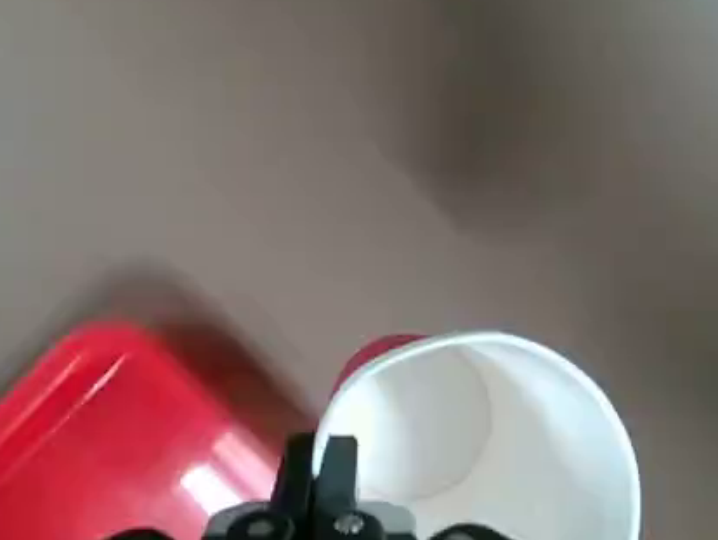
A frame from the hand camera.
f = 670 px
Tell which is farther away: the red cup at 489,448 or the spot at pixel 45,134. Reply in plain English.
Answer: The spot at pixel 45,134 is further.
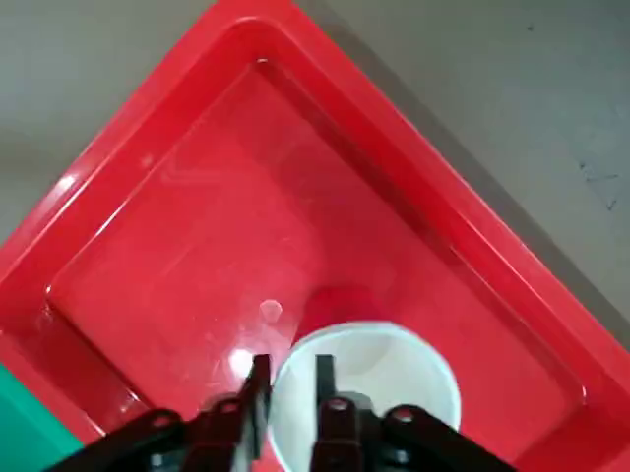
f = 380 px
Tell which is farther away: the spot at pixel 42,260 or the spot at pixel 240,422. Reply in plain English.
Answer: The spot at pixel 42,260 is further.
